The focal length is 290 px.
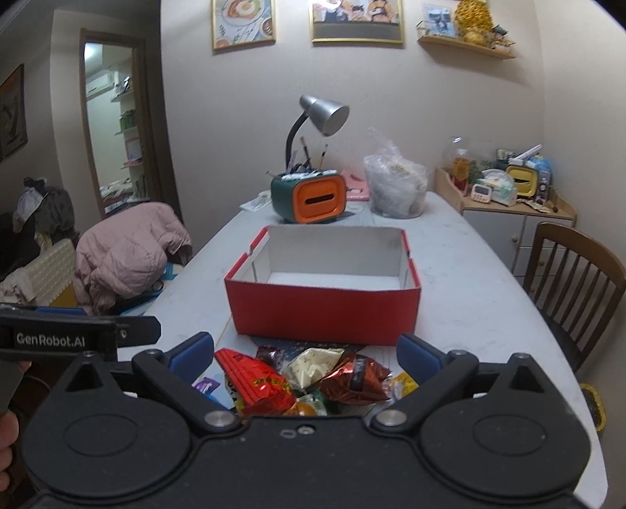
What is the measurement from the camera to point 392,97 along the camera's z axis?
1033 mm

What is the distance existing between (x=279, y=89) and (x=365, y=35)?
17.48 inches

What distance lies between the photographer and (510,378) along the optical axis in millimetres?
66

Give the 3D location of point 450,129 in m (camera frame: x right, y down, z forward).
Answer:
(0.617, -0.594, 1.050)

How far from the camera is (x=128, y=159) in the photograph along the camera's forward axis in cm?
279.4

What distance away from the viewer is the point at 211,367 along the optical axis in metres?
0.40

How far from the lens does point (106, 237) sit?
98.4 cm

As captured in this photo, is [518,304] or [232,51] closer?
[518,304]

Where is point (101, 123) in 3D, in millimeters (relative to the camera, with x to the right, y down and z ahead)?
(-2489, -1726, 2560)

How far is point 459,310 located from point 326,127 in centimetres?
71.7

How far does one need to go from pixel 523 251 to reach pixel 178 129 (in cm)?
162.2

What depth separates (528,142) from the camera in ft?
3.24

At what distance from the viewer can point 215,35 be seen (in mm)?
946

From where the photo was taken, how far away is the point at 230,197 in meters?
1.34

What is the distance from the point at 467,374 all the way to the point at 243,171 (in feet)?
4.38

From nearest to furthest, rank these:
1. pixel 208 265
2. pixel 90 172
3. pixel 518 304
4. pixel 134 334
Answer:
pixel 134 334
pixel 518 304
pixel 208 265
pixel 90 172

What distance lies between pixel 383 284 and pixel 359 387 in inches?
11.71

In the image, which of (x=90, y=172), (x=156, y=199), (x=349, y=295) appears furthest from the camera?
(x=156, y=199)

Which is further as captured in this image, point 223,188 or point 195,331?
point 223,188

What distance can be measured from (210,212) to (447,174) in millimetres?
1114

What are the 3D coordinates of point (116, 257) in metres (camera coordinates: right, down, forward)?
(-0.736, -0.035, 0.948)

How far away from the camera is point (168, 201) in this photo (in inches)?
103.60

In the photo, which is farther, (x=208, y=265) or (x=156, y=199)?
(x=156, y=199)
